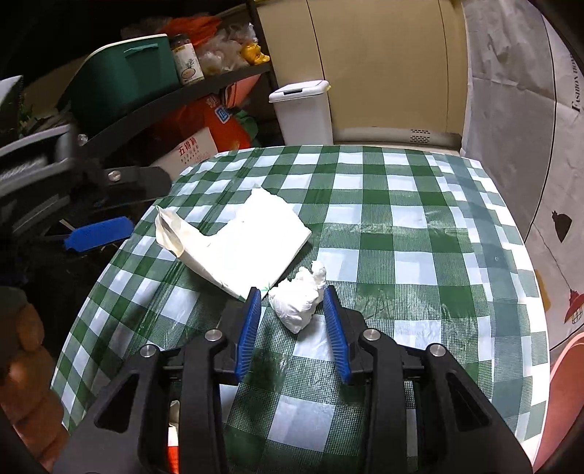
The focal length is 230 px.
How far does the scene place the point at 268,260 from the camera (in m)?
0.17

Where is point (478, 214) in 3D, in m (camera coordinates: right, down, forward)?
(0.186, -0.024, 0.165)

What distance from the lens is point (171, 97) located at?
13.04 inches

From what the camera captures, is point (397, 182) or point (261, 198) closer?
point (261, 198)

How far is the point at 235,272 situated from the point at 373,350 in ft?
0.37

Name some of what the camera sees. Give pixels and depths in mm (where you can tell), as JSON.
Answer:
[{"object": "green box", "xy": [120, 77]}, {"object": "pink basin", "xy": [562, 401]}, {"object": "red wrapper", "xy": [172, 449]}, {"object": "crumpled white tissue", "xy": [299, 295], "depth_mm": 119}, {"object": "white lidded bin", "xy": [303, 109], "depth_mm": 681}]

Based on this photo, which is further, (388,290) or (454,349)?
(388,290)

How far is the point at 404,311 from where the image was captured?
0.13 meters

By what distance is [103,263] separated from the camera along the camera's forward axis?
356 millimetres

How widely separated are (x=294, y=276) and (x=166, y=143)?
0.53 meters

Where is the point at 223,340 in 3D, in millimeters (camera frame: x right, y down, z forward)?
(-26, 38, 75)

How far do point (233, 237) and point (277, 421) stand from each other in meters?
0.14

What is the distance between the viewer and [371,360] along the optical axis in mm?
69

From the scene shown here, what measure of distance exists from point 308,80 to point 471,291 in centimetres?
98.0

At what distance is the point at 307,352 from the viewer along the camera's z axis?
126mm

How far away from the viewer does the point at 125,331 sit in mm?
156

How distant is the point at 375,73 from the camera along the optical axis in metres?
0.69

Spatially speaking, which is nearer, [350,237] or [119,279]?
[350,237]
